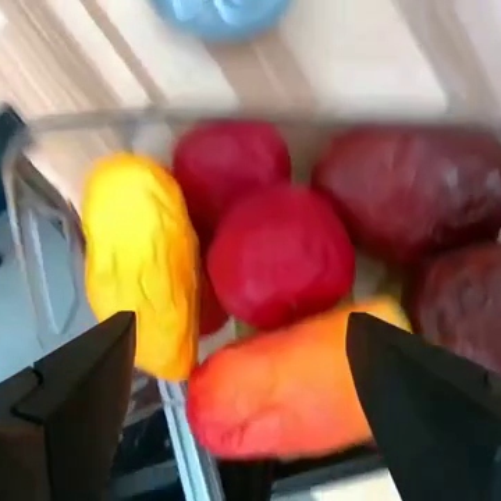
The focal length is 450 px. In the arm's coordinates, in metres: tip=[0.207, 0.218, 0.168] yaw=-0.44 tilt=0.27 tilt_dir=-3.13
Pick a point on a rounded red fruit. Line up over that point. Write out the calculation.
Rounded red fruit: at (280, 256)
Where the gripper would land: (281, 188)
Gap right in the image ≈ 0.003 m
Gap up in the image ≈ -0.020 m
Image right, in the arm's axes = (cos(yaw), sin(yaw)) = (cos(-0.44), sin(-0.44)) = (0.905, -0.426)
Image up, in the arm's axes = (-sin(yaw), cos(yaw)) = (0.426, 0.905)
Move = gap right · image right + gap up · image up = 0.003 · (0.905, -0.426) + (-0.020) · (0.426, 0.905) = (-0.006, -0.019) m
Goal = tip + move = (0.207, 0.218) + (-0.006, -0.019) = (0.201, 0.199) m
Distance to move = √((-0.006)² + (-0.019)²) = 0.01992 m
Lined up before moving (within 0.02 m)? 0.01992 < 0.02, so yes
